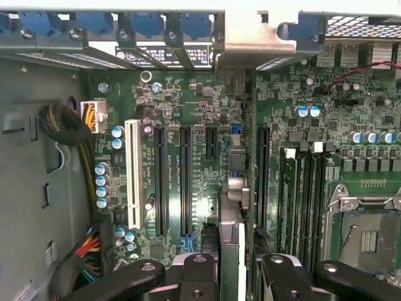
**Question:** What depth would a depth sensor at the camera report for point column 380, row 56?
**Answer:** 20cm

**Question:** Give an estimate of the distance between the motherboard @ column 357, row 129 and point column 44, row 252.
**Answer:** 24cm

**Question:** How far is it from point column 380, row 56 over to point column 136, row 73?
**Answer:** 18cm

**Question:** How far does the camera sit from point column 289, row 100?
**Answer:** 24cm

